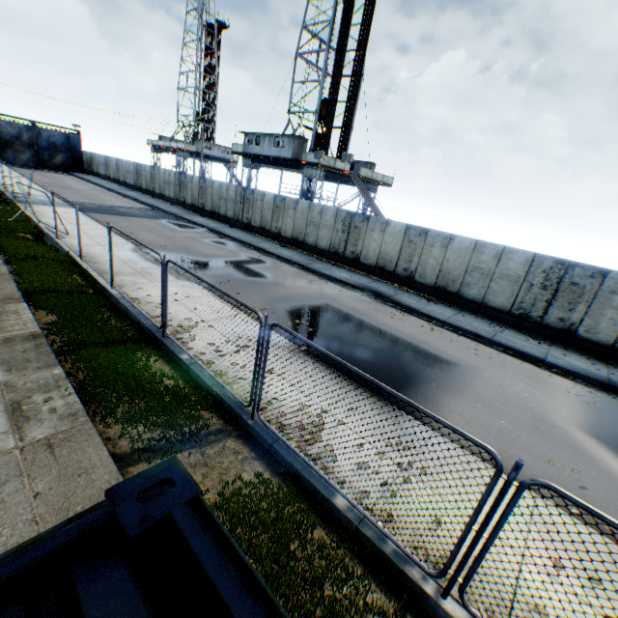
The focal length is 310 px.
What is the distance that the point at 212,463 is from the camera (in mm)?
5117

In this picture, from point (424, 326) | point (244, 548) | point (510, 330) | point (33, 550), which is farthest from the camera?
point (510, 330)

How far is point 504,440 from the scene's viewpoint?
701 centimetres

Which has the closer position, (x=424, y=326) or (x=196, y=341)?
(x=196, y=341)

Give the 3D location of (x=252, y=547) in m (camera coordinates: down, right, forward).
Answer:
(3.02, -0.72, 3.92)

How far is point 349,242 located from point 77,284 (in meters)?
14.3

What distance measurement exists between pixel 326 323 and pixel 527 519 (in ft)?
24.8

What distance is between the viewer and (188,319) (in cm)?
917

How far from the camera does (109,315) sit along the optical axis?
29.0 feet

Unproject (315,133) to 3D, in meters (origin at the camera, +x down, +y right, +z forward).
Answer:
(-16.50, 0.59, 29.09)

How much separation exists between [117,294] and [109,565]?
1054 centimetres

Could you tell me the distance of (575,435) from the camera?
7711mm

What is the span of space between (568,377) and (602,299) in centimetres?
401

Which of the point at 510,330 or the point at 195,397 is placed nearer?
the point at 195,397

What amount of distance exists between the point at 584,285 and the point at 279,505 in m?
14.6

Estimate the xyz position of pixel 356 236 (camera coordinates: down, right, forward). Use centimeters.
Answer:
(-453, 297, 1922)

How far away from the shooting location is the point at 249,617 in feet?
3.16

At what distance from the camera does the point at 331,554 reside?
4.14 metres

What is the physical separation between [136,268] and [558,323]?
17925 millimetres

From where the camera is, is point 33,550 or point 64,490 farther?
point 64,490

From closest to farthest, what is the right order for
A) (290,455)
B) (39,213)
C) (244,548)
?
(244,548), (290,455), (39,213)

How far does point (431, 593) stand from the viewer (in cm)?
377

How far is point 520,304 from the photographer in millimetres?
14078
